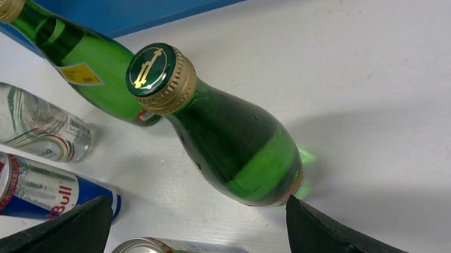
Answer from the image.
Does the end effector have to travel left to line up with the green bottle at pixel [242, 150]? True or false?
False
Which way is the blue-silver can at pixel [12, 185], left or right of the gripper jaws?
left
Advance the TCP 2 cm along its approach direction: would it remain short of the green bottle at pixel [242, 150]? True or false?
True
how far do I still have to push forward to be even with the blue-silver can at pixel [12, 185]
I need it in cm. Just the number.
6.3
